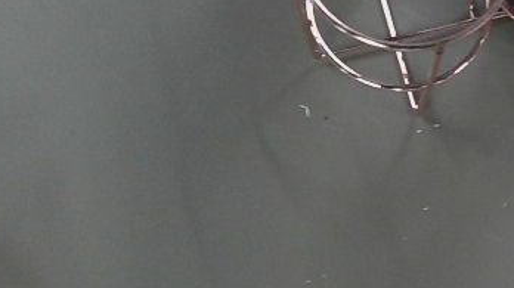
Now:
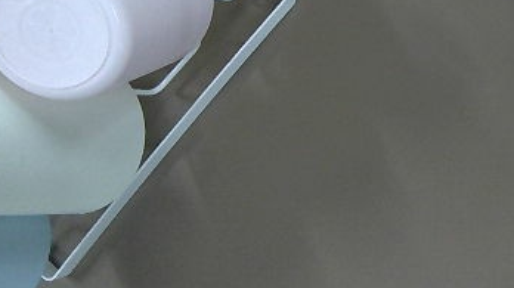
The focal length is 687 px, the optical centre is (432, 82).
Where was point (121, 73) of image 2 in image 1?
out of view
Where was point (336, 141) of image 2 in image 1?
out of view
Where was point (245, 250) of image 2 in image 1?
out of view
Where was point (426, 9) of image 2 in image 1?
[3, 232]
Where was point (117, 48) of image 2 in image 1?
out of view
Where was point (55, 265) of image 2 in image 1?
out of view
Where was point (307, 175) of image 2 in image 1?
out of view
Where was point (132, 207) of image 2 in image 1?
out of view
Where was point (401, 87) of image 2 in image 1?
out of view
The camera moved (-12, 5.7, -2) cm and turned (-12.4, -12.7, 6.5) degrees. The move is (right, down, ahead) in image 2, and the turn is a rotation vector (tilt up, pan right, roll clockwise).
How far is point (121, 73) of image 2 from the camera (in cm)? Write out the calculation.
Same point in image 1: out of view, so can't triangulate
Depth ≈ 26.9 cm
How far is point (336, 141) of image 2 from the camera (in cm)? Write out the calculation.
Same point in image 1: out of view, so can't triangulate
Depth ≈ 40.5 cm
